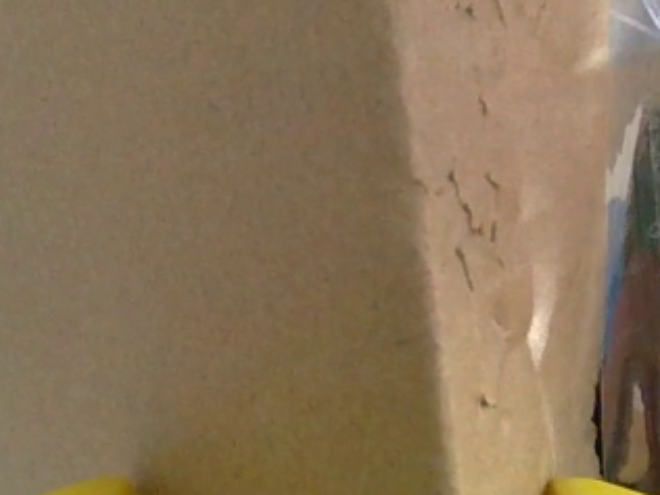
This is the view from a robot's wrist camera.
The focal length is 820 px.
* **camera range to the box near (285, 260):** 7.2 centimetres.
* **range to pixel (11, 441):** 11.0 centimetres.
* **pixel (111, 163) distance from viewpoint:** 8.3 centimetres.
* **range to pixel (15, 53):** 9.0 centimetres.
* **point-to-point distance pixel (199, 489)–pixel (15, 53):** 5.2 centimetres.
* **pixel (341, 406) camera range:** 7.2 centimetres.
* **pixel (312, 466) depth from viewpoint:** 7.6 centimetres.
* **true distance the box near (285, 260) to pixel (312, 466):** 1.9 centimetres.
